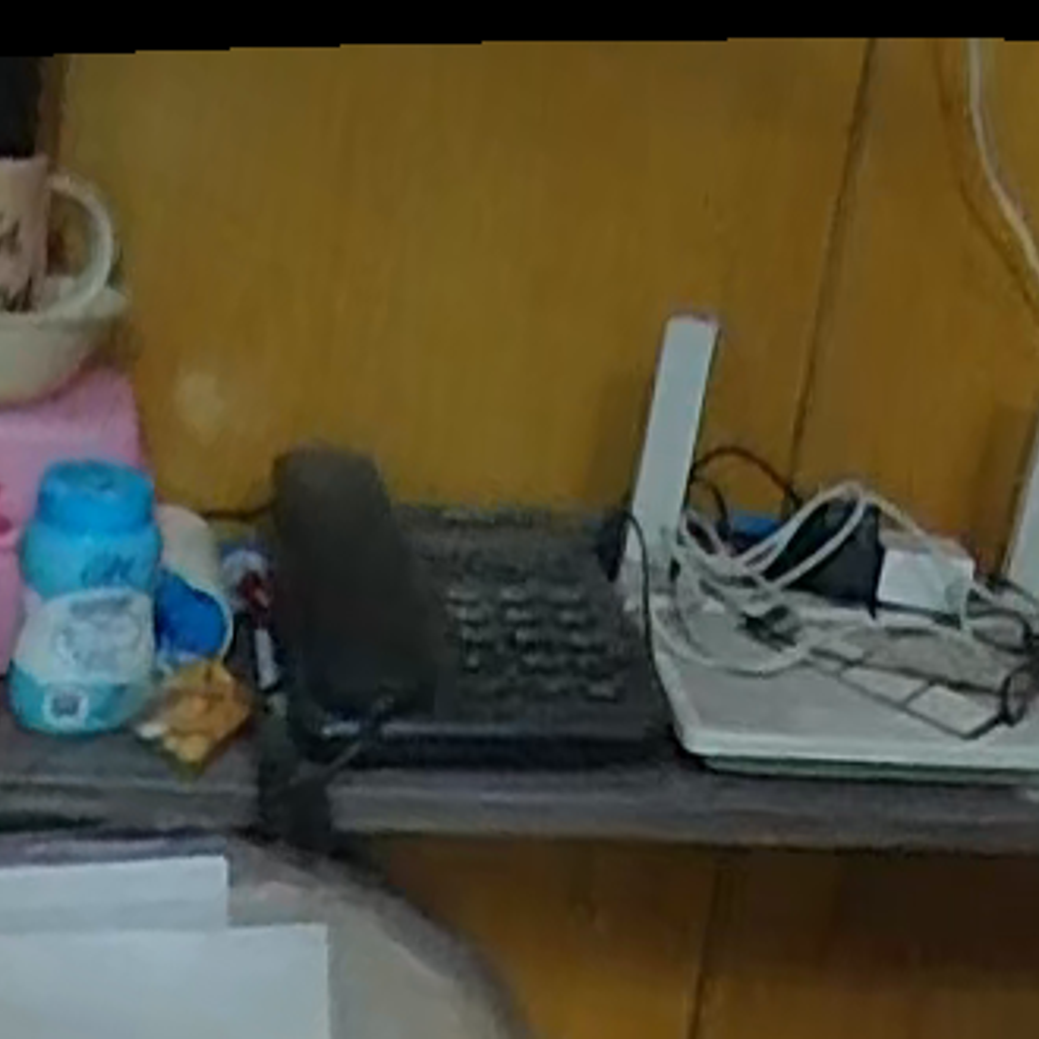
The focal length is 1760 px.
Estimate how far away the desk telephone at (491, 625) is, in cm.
74.5
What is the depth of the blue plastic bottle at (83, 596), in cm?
67.1
